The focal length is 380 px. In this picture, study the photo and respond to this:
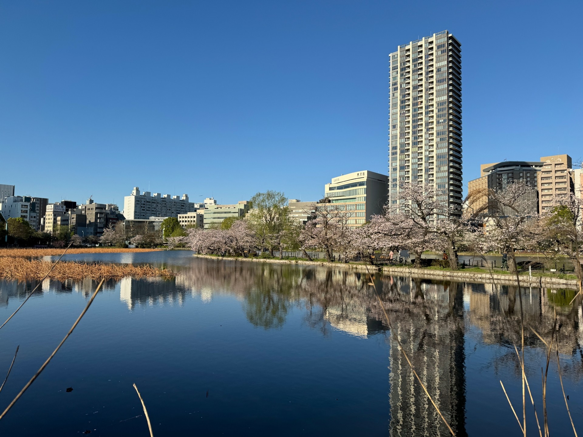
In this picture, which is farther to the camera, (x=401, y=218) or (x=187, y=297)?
(x=401, y=218)

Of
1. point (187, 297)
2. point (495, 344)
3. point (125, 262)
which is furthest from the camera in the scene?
point (125, 262)

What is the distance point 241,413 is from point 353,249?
40.1 meters

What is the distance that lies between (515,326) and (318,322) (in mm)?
8797

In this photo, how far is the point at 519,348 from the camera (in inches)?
568

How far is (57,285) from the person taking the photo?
96.5 feet

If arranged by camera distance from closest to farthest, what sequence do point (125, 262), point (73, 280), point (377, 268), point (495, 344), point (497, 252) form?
1. point (495, 344)
2. point (73, 280)
3. point (377, 268)
4. point (125, 262)
5. point (497, 252)

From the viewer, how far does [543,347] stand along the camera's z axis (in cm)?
1439

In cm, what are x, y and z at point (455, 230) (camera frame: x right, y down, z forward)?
(1616, 121, 3725)

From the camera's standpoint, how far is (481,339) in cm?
1513

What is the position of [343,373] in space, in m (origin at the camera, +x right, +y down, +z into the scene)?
(1.60, 4.76, 11.62)

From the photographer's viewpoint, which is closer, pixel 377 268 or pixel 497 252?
pixel 377 268

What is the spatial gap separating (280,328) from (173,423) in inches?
339

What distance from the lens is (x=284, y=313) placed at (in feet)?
66.1

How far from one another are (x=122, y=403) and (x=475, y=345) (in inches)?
481

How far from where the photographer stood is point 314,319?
18.6 meters

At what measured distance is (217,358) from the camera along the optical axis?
12812 mm

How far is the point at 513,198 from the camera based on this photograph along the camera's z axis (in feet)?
118

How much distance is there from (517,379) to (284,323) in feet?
32.2

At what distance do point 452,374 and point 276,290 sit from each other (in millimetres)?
17715

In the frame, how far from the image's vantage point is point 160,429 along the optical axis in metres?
8.40

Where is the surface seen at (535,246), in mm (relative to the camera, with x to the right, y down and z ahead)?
(19765, 2251, 30641)

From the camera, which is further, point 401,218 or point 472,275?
point 401,218
